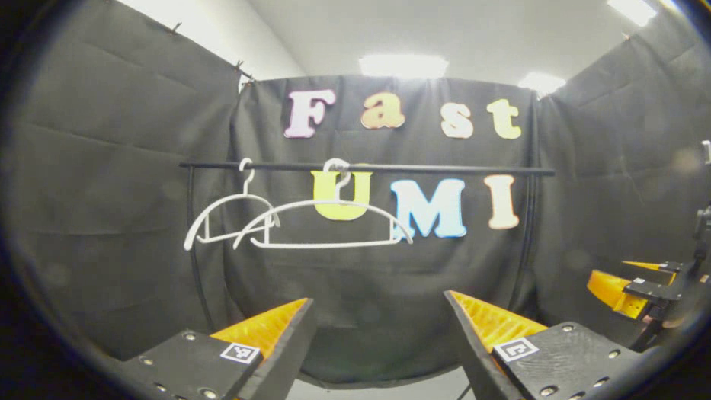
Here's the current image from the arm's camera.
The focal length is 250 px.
Estimate the distance that separates the surface at <461, 137> and the surface at <306, 123>.
=> 84.7 centimeters.
Find the distance between the surface at <461, 137> and the camera.
=> 114.6 centimeters.
how far away is the surface at <220, 209> from the camera in this shot
=> 126.5 centimeters.
From where this photo was taken, how far away is the surface at <273, 145>?
=> 127.4 centimeters.
